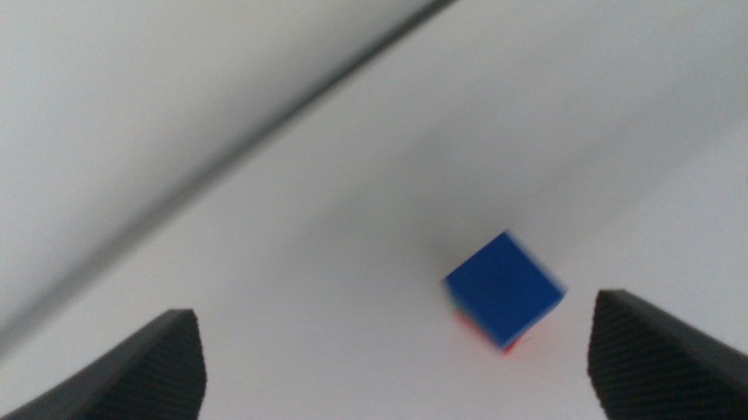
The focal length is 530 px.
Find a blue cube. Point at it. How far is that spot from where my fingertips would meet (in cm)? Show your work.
Where the fingertips would meet: pixel (396, 339), depth ≈ 11.9 cm
Blue cube: pixel (523, 299), depth ≈ 30.5 cm
Ahead = object depth - fingertip depth = 30.5 - 11.9 = 18.6 cm
Right of the fingertips ≈ 7.9 cm
Down from the fingertips ≈ 2.1 cm
Distance = √(ahead² + right² + down²) = √(18.6² + 7.9² + 2.1²) = 20.3 cm
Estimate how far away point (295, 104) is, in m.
0.618
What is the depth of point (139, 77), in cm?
47.0
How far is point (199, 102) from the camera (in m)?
0.532
